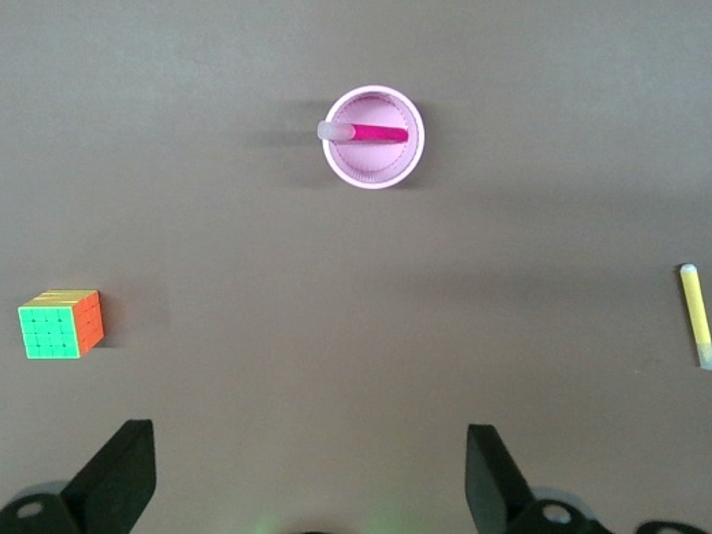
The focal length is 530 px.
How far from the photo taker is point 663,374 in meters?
0.64

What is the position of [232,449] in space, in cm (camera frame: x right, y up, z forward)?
(-15.6, -22.9, 66.5)

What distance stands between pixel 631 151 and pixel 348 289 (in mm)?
339

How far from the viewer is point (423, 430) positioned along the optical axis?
0.66 meters

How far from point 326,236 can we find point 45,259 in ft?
1.06

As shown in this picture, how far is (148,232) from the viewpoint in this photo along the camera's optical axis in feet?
1.93

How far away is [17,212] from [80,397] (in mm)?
235

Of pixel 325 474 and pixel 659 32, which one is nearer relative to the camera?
pixel 659 32

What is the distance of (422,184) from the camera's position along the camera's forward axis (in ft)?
1.89

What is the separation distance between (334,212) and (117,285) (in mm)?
267

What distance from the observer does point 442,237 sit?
59.1cm

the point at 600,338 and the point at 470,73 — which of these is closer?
the point at 470,73

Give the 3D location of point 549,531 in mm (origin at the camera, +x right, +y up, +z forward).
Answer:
(36, -50, 101)

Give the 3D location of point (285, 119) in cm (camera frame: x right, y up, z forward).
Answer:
(-7.5, 15.6, 55.7)

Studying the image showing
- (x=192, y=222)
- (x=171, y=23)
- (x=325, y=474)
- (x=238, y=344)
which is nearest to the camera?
(x=171, y=23)

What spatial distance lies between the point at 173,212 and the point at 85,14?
21.9cm

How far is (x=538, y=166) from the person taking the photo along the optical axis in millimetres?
570

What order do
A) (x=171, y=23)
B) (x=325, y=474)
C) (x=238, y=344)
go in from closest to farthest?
(x=171, y=23) < (x=238, y=344) < (x=325, y=474)

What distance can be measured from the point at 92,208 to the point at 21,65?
0.537 ft

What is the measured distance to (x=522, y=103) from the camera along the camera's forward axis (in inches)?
21.73

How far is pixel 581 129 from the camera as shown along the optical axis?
0.56 m

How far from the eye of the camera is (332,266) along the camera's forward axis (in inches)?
23.63

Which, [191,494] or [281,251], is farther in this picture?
[191,494]
